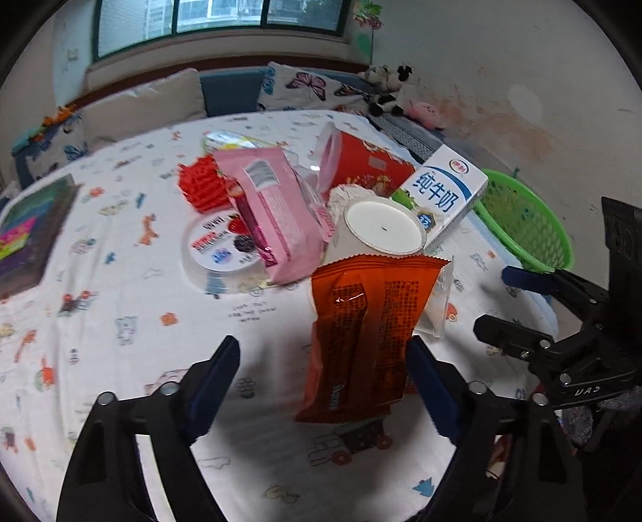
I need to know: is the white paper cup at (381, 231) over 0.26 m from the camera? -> No.
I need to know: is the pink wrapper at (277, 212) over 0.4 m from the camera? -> No.
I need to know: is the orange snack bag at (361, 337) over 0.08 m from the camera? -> Yes.
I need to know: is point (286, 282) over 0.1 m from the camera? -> Yes.
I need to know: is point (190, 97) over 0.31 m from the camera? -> Yes.
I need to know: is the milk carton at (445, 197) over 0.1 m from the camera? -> Yes.
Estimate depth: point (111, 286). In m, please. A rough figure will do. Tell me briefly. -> Roughly 0.17 m from the viewpoint.
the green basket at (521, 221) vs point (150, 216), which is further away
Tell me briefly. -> The green basket at (521, 221), I'd say.
